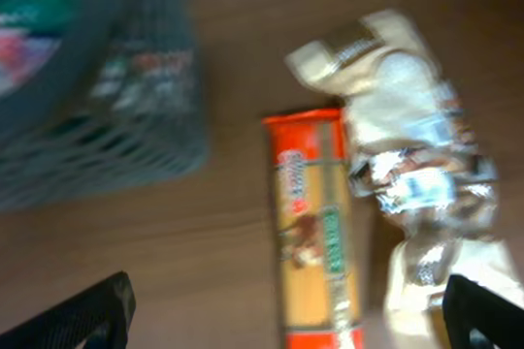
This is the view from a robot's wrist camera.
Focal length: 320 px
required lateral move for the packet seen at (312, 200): Right.
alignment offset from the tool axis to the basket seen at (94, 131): 4.8 inches to the left; 0.6 inches up.
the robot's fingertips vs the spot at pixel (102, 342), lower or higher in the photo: Higher.
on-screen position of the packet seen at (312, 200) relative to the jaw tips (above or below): Above.
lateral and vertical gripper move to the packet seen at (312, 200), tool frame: 1.0 inches to the right; 4.1 inches down.
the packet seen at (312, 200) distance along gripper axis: 9.5 inches.
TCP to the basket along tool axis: 4.5 inches.
